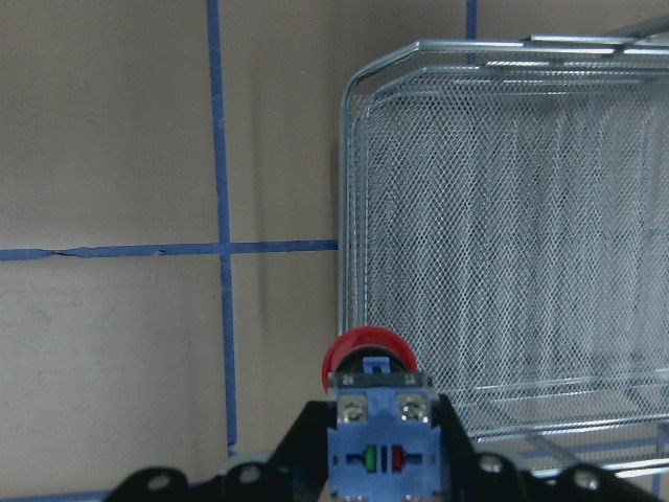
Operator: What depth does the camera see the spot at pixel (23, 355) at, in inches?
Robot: About 17.5 in.
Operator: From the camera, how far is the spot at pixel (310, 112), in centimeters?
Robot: About 44.4 cm.
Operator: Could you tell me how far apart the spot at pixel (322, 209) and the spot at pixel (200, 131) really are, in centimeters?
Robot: About 13.1 cm.
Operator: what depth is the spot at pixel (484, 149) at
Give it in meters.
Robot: About 0.448 m.
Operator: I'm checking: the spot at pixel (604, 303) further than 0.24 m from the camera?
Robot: Yes.
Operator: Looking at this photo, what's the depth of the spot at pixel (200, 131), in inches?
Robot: About 17.1 in.
